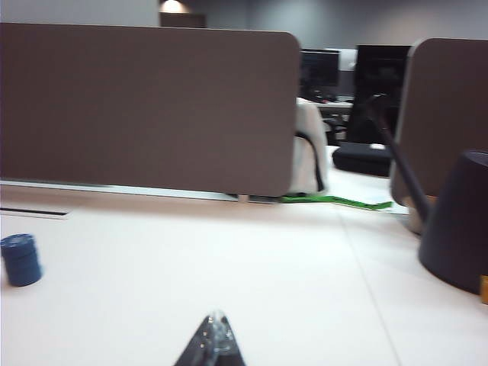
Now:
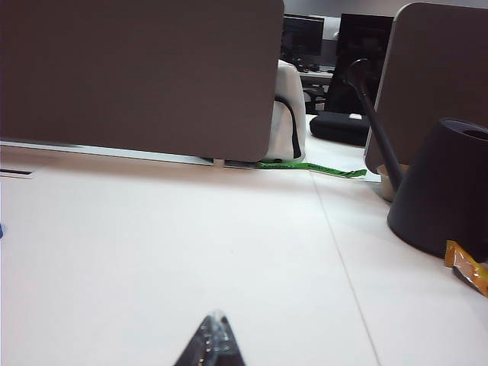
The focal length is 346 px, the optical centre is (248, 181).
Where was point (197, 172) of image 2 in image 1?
[221, 208]
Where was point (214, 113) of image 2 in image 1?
[237, 150]
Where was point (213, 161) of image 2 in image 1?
[237, 196]
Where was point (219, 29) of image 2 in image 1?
[241, 72]
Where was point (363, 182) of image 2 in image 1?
[389, 214]
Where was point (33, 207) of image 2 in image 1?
[67, 249]
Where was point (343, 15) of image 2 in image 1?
[359, 47]
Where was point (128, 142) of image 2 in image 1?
[155, 181]
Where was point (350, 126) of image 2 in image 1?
[372, 158]
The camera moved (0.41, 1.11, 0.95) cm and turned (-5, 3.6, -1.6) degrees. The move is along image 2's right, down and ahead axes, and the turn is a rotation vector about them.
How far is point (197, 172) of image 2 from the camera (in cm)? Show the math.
Same point in image 1: (221, 208)
Lens distortion: small
Corrected for the turn = (221, 208) rotated by (5, -3.6, 1.6) degrees = (199, 177)
Parallax in y = 177 − 172 = 5 px, too small to triangulate
Depth ≈ 69.7 cm
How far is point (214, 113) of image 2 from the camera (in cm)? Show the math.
Same point in image 1: (237, 150)
Lens distortion: small
Corrected for the turn = (237, 150) rotated by (5, -3.6, 1.6) degrees = (216, 118)
Parallax in y = 118 − 113 = 5 px, too small to triangulate
Depth ≈ 68.9 cm
